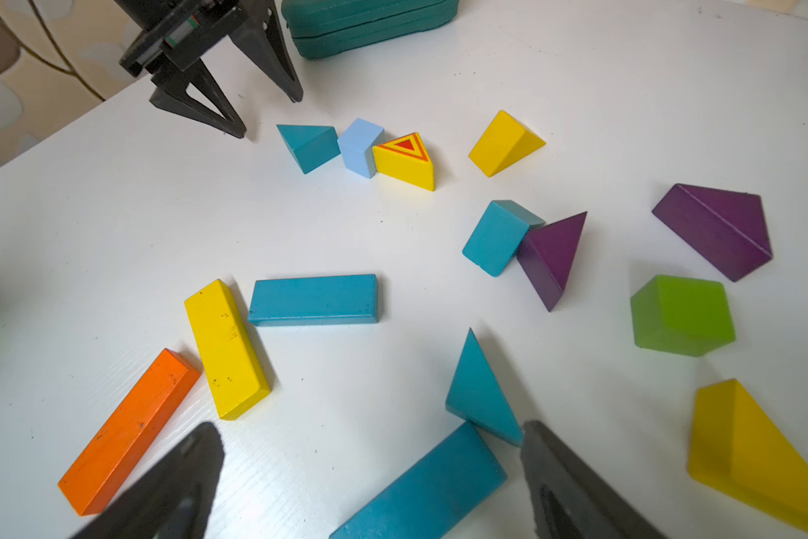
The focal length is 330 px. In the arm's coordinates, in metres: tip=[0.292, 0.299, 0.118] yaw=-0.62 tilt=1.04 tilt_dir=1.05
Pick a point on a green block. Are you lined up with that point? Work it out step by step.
Green block: pixel (682, 315)
Going straight down, the gripper lands at: (400, 461)
Error right in the picture ≈ 0.150 m
Error up in the picture ≈ 0.059 m
Picture right, in the arm's axes = (cos(yaw), sin(yaw)) = (cos(-0.62), sin(-0.62)) = (0.814, -0.581)
Picture up, in the arm's axes = (-sin(yaw), cos(yaw)) = (0.581, 0.814)
Move = error right * picture right + error up * picture up = 0.150 * (0.814, -0.581) + 0.059 * (0.581, 0.814) = (0.156, -0.039) m
Target = tip + move = (0.292, 0.299) + (0.156, -0.039) = (0.448, 0.260) m
Distance to move = sqrt(0.156^2 + (-0.039)^2) = 0.161 m
Lined up (within 0.02 m)? 0.161 >= 0.02, so no
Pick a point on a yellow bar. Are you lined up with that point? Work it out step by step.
Yellow bar: pixel (226, 348)
Going straight down, the gripper lands at: (400, 461)
Error right in the picture ≈ -0.114 m
Error up in the picture ≈ 0.062 m
Picture right, in the arm's axes = (cos(yaw), sin(yaw)) = (cos(-0.62), sin(-0.62)) = (0.814, -0.581)
Picture up, in the arm's axes = (-sin(yaw), cos(yaw)) = (0.581, 0.814)
Move = error right * picture right + error up * picture up = -0.114 * (0.814, -0.581) + 0.062 * (0.581, 0.814) = (-0.057, 0.117) m
Target = tip + move = (0.292, 0.299) + (-0.057, 0.117) = (0.235, 0.416) m
Distance to move = sqrt((-0.057)^2 + 0.117^2) = 0.130 m
Lined up (within 0.02 m)? 0.130 >= 0.02, so no
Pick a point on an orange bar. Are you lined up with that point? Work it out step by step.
Orange bar: pixel (129, 430)
Going straight down, the gripper lands at: (400, 461)
Error right in the picture ≈ -0.173 m
Error up in the picture ≈ 0.015 m
Picture right, in the arm's axes = (cos(yaw), sin(yaw)) = (cos(-0.62), sin(-0.62)) = (0.814, -0.581)
Picture up, in the arm's axes = (-sin(yaw), cos(yaw)) = (0.581, 0.814)
Move = error right * picture right + error up * picture up = -0.173 * (0.814, -0.581) + 0.015 * (0.581, 0.814) = (-0.132, 0.113) m
Target = tip + move = (0.292, 0.299) + (-0.132, 0.113) = (0.160, 0.412) m
Distance to move = sqrt((-0.132)^2 + 0.113^2) = 0.174 m
Lined up (within 0.02 m)? 0.174 >= 0.02, so no
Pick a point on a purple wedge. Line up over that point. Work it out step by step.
Purple wedge: pixel (551, 255)
Going straight down, the gripper lands at: (400, 461)
Error right in the picture ≈ 0.097 m
Error up in the picture ≈ 0.098 m
Picture right, in the arm's axes = (cos(yaw), sin(yaw)) = (cos(-0.62), sin(-0.62)) = (0.814, -0.581)
Picture up, in the arm's axes = (-sin(yaw), cos(yaw)) = (0.581, 0.814)
Move = error right * picture right + error up * picture up = 0.097 * (0.814, -0.581) + 0.098 * (0.581, 0.814) = (0.136, 0.023) m
Target = tip + move = (0.292, 0.299) + (0.136, 0.023) = (0.428, 0.322) m
Distance to move = sqrt(0.136^2 + 0.023^2) = 0.138 m
Lined up before moving (within 0.02 m)? 0.138 >= 0.02, so no
